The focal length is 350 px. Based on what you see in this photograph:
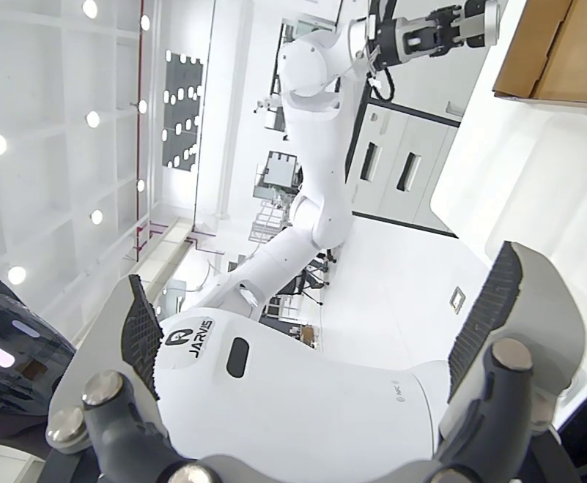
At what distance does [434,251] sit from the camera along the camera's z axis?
257.3 cm

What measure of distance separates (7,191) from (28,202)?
29.6 cm

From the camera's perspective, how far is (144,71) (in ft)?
19.299

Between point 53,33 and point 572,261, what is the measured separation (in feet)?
17.799

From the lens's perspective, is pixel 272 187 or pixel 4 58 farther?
pixel 272 187

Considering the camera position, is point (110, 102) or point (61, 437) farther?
point (110, 102)

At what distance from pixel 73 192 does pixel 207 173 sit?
2.132 m

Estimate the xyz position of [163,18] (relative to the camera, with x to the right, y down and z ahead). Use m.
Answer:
(-2.093, -3.514, 5.768)

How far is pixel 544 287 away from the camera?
0.075 m

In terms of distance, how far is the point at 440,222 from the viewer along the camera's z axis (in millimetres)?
1210

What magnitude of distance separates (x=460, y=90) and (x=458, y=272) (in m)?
1.435

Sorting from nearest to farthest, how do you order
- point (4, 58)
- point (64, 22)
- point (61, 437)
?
point (61, 437) → point (4, 58) → point (64, 22)

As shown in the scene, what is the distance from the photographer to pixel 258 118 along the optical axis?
6024 millimetres

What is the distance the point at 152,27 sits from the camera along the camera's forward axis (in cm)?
567.7

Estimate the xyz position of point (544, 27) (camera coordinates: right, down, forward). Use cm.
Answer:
(41.7, -36.3, 54.4)

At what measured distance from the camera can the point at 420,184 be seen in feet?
3.715

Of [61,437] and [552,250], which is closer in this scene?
[61,437]

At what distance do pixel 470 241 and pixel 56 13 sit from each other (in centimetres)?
526.2

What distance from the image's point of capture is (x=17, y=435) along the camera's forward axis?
440mm

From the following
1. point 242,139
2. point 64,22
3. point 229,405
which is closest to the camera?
point 229,405

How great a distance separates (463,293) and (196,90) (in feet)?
18.323

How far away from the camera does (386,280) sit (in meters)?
3.521

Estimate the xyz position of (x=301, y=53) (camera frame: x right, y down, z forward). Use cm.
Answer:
(0.7, -26.1, 49.5)
